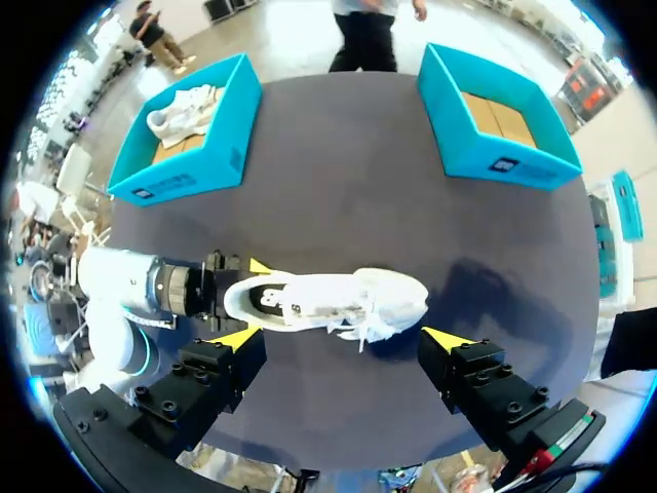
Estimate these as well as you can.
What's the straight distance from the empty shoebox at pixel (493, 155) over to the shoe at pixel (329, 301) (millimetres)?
357 millimetres
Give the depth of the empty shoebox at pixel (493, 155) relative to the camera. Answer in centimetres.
27.7 centimetres
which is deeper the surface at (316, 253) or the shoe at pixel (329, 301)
The surface at (316, 253)
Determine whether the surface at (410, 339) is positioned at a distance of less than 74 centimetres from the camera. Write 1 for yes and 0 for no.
1
